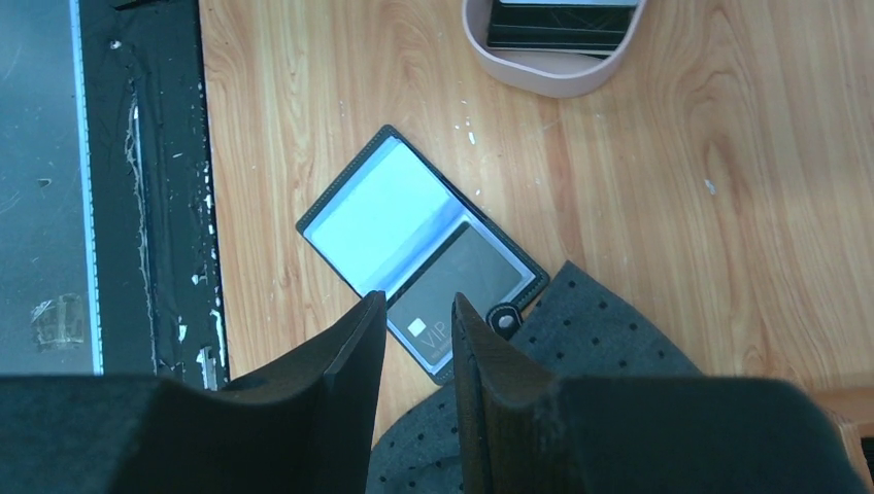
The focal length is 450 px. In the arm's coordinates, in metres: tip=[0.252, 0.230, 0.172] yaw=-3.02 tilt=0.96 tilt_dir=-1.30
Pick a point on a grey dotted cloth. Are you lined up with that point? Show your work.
Grey dotted cloth: at (583, 334)
Going straight down, the gripper lands at: (473, 292)
Offset right in the picture ≈ 0.069 m
Offset up in the picture ≈ -0.024 m
Picture right, in the arm's axes = (cos(yaw), sin(yaw)) = (cos(-3.02), sin(-3.02)) = (-0.993, -0.121)
Picture up, in the arm's axes = (-sin(yaw), cos(yaw)) = (0.121, -0.993)
Move = offset right · picture right + offset up · picture up = 0.069 · (-0.993, -0.121) + (-0.024) · (0.121, -0.993) = (-0.071, 0.015) m
New position = tip + move = (0.252, 0.230) + (-0.071, 0.015) = (0.181, 0.245) m
Distance to move = √((-0.071)² + 0.015²) = 0.073 m
Lined up (within 0.02 m)? 0.073 ≥ 0.02, so no
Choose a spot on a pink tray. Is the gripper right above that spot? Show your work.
Pink tray: at (508, 67)
Going straight down, the gripper lands at: (473, 292)
Offset right in the picture ≈ 0.027 m
Offset up in the picture ≈ 0.134 m
Picture right, in the arm's axes = (cos(yaw), sin(yaw)) = (cos(-3.02), sin(-3.02)) = (-0.993, -0.121)
Picture up, in the arm's axes = (-sin(yaw), cos(yaw)) = (0.121, -0.993)
Move = offset right · picture right + offset up · picture up = 0.027 · (-0.993, -0.121) + 0.134 · (0.121, -0.993) = (-0.011, -0.136) m
New position = tip + move = (0.252, 0.230) + (-0.011, -0.136) = (0.241, 0.094) m
Distance to move = √((-0.011)² + (-0.136)²) = 0.136 m
Lined up (within 0.02 m)? 0.136 ≥ 0.02, so no
